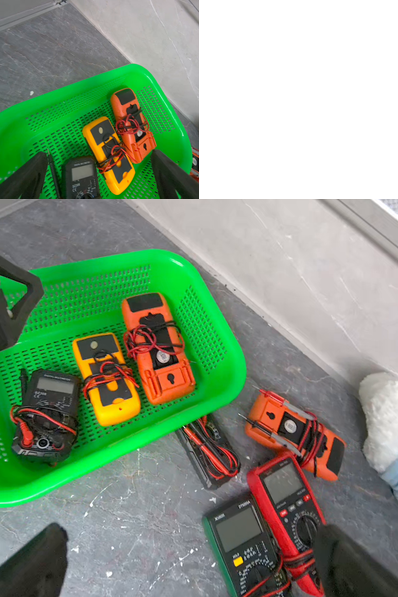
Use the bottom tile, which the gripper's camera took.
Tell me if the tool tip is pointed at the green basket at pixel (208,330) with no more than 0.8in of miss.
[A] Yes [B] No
B
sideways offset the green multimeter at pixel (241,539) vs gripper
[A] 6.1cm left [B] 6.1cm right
B
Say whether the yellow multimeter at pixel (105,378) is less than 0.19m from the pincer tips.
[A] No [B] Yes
A
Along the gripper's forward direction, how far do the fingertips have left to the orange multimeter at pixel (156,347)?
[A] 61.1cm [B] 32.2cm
B
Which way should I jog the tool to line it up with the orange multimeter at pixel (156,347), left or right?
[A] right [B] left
B
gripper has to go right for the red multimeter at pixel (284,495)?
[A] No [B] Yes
B
